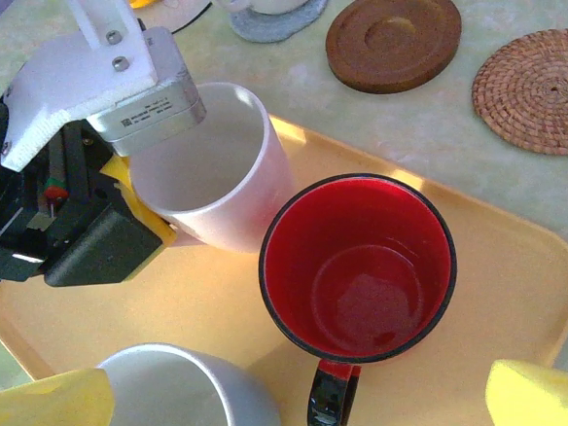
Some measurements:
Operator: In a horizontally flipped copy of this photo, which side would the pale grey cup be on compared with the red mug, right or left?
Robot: right
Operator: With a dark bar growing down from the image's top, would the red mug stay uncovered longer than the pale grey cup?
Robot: no
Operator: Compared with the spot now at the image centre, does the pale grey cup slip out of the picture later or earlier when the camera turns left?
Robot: later
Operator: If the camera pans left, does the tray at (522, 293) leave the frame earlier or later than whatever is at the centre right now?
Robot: earlier
